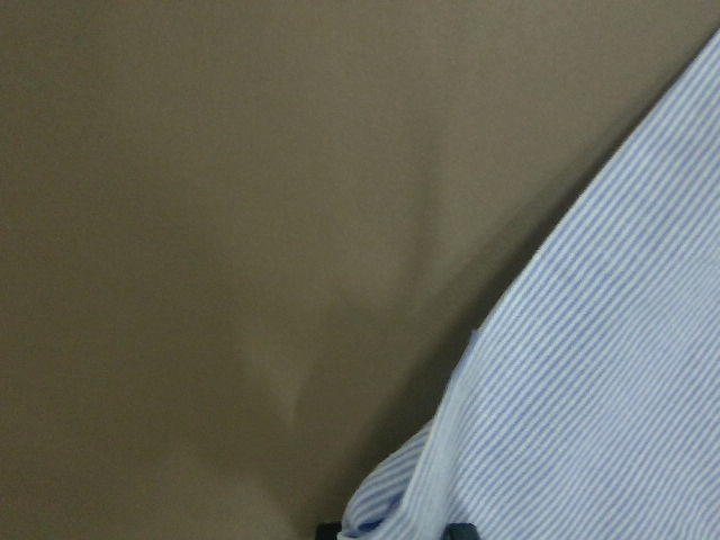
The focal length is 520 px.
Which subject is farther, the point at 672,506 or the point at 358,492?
the point at 672,506

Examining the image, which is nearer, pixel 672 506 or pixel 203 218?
pixel 203 218

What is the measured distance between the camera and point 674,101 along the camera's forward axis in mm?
156

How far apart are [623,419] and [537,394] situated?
0.105 ft

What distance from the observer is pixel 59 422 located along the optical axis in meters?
0.142

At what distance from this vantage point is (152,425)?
147 mm

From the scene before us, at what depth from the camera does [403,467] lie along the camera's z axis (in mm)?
146

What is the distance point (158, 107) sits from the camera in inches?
5.48

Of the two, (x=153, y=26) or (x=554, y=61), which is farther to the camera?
(x=554, y=61)

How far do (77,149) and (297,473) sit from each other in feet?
0.358

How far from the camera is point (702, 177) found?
15.7 centimetres

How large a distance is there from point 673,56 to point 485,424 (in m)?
0.130

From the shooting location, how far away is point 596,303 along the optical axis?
0.157 m

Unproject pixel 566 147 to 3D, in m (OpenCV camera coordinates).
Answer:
(0.064, -0.039, 0.162)

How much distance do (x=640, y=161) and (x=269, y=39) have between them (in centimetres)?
11.3

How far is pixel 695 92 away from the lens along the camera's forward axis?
15.6 centimetres

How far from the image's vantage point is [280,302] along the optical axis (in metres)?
0.150

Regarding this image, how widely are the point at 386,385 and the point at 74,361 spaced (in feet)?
0.287

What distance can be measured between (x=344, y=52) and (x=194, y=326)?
0.288 feet

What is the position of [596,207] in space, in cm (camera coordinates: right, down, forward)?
(7.1, -2.0, 15.6)

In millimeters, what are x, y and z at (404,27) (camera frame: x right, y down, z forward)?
(13, -70, 149)
